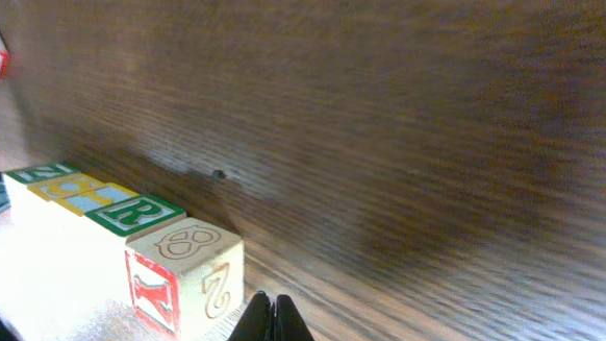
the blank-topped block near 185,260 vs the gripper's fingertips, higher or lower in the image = higher
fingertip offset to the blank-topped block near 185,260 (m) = left: 0.03, up: 0.00, forward: 0.02
